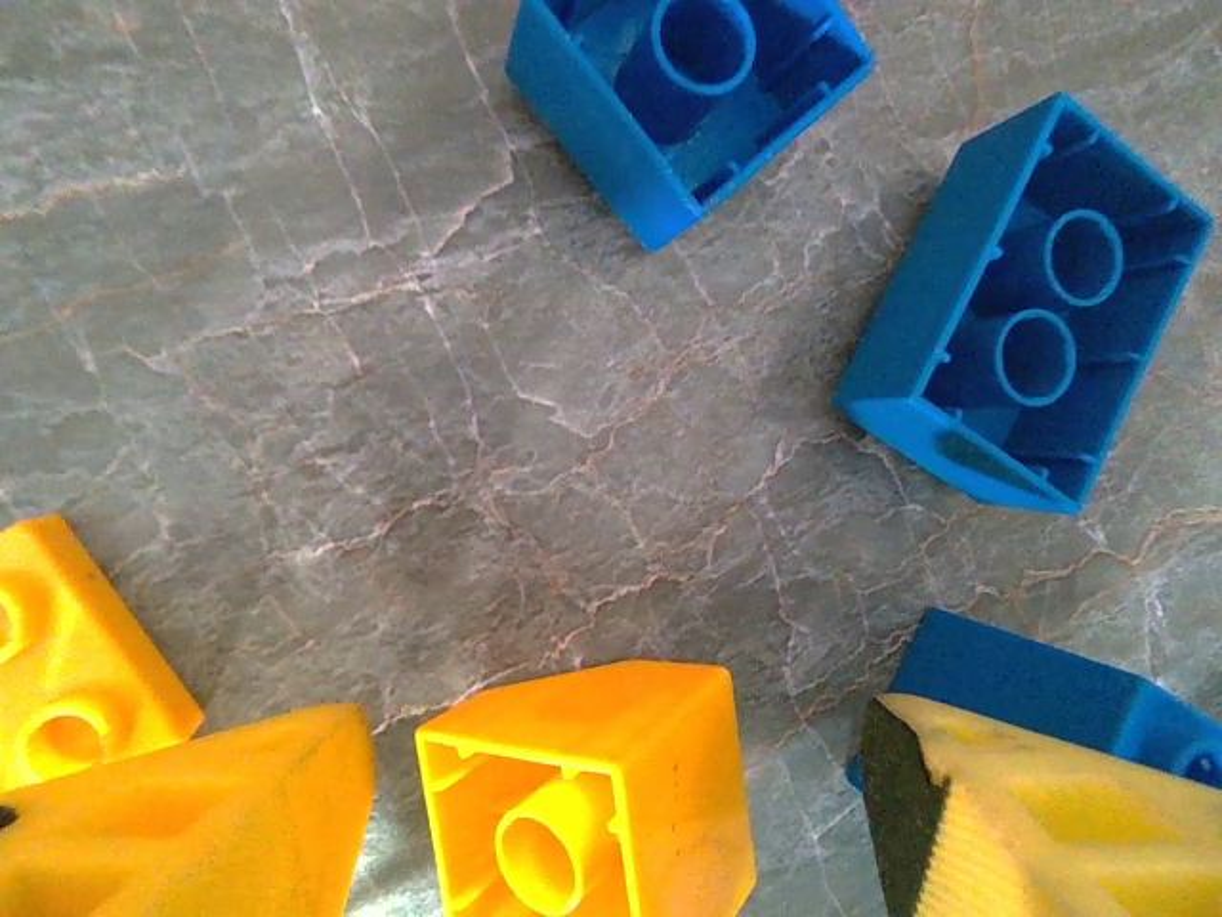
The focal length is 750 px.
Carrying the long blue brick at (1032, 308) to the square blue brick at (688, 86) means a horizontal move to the left in the frame.
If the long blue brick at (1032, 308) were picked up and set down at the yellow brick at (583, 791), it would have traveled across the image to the left.
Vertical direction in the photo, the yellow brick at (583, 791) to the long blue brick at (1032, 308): up.
